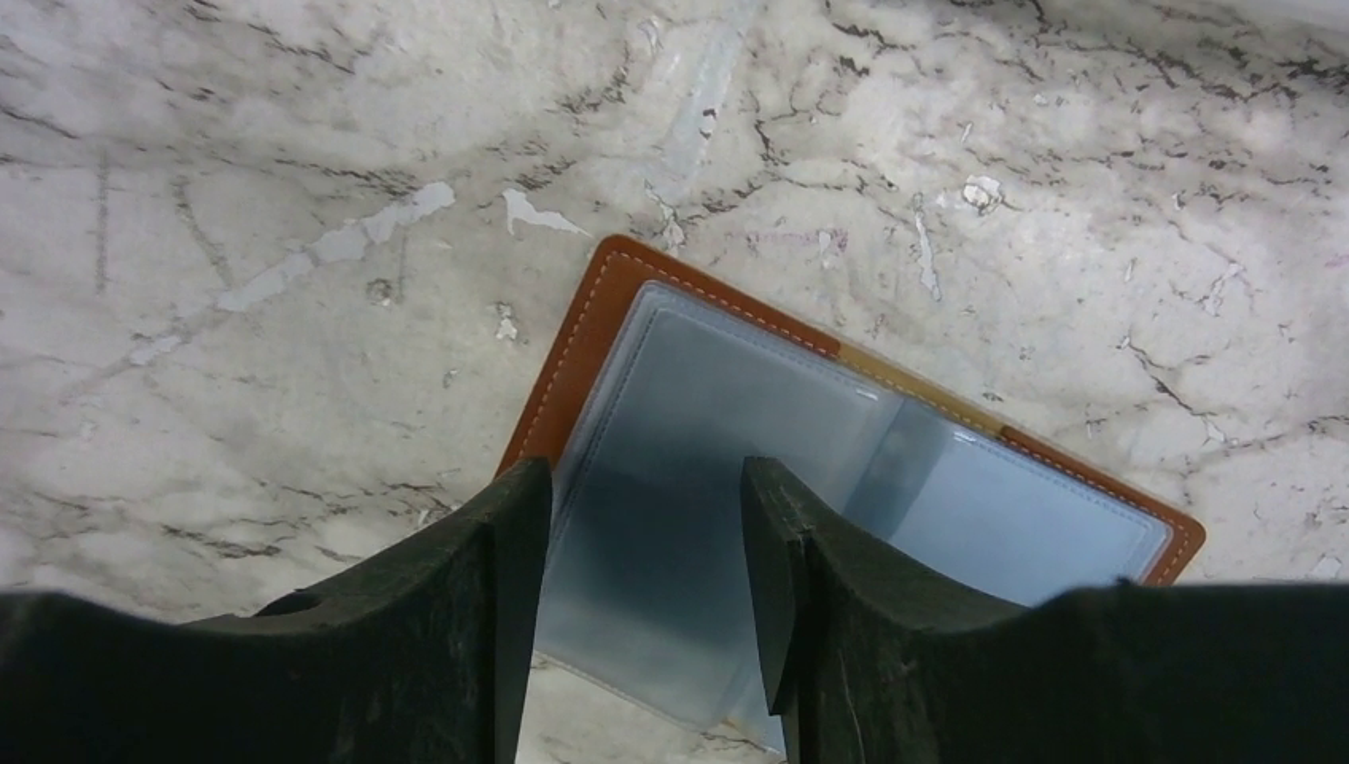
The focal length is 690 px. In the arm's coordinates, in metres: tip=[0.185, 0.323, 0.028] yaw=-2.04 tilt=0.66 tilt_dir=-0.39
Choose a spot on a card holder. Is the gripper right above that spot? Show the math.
Card holder: pixel (691, 382)
Where the gripper would land: (654, 448)
Gap right in the image ≈ 0.008 m
Gap up in the image ≈ 0.017 m
Image right, in the arm's axes = (cos(yaw), sin(yaw)) = (cos(-2.04), sin(-2.04)) = (-0.452, -0.892)
Image up, in the arm's axes = (-sin(yaw), cos(yaw)) = (0.892, -0.452)
Move = gap right × image right + gap up × image up = 0.008 × (-0.452, -0.892) + 0.017 × (0.892, -0.452) = (0.012, -0.015) m
New position = tip + move = (0.185, 0.323) + (0.012, -0.015) = (0.197, 0.308) m
Distance to move = √(0.012² + (-0.015)²) = 0.019 m
Lined up (within 0.02 m)? 0.019 < 0.02, so yes
